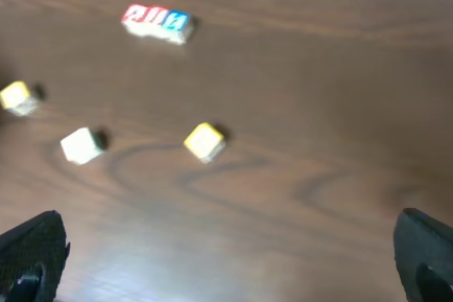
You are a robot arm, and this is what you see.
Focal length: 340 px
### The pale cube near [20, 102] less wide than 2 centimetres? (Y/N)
N

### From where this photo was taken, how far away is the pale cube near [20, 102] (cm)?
~44.9 centimetres

